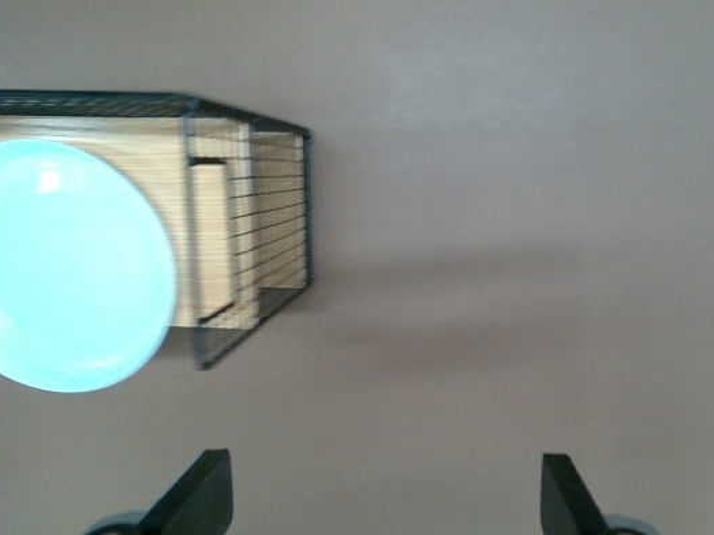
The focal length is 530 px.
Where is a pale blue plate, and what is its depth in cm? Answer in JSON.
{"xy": [82, 276], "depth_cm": 39.0}
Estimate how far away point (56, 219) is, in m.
0.381
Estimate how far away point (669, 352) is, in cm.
54.7
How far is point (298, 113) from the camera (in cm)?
51.9
